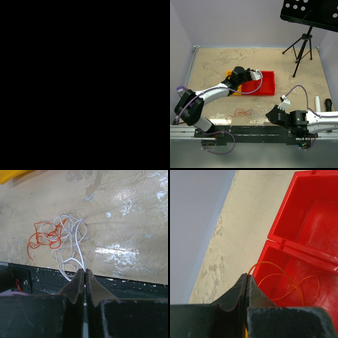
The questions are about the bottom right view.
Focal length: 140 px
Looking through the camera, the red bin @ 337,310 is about 213mm away.
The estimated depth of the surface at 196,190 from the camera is 449mm.
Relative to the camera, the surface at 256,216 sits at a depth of 370mm.
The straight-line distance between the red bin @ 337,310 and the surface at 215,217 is 460mm.
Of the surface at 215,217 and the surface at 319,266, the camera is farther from the surface at 215,217.
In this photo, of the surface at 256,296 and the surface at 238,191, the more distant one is the surface at 238,191.
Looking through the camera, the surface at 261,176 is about 387mm away.
